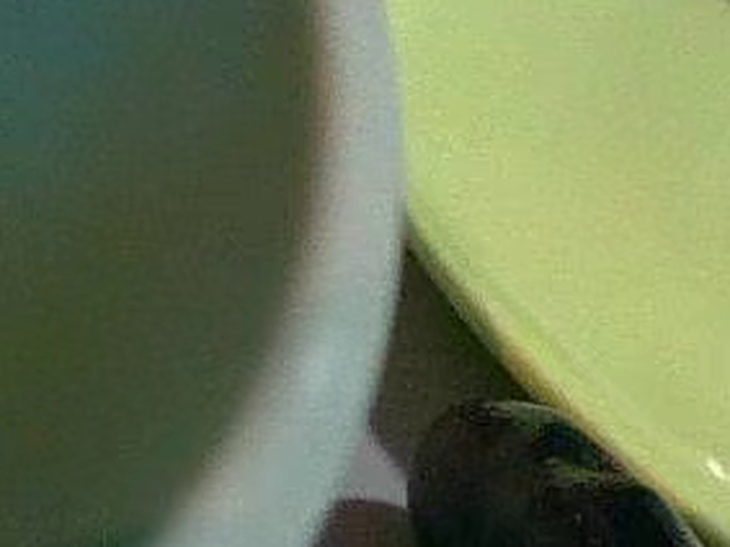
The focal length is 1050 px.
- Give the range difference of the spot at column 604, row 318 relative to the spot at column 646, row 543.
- 4.9 centimeters.
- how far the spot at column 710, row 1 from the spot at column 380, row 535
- 11.5 centimeters.
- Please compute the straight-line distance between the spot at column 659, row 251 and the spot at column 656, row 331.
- 1.5 centimeters.
